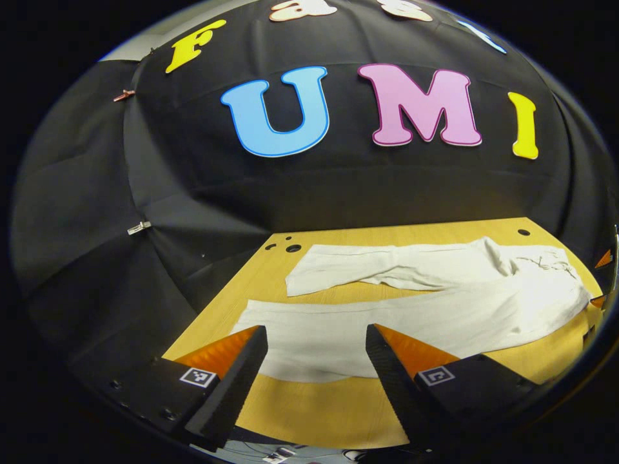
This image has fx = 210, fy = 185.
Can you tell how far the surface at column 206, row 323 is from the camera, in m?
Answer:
That's 0.399 m.
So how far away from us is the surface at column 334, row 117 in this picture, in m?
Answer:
Its depth is about 0.487 m.
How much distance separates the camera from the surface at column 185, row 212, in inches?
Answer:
It's roughly 28.6 in from the lens.
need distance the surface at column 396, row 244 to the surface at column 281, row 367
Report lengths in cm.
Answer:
About 49.0 cm, straight-line.
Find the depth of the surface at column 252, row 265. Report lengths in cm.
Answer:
Roughly 64.0 cm from the viewpoint.
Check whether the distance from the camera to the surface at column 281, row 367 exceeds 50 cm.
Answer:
Nope.
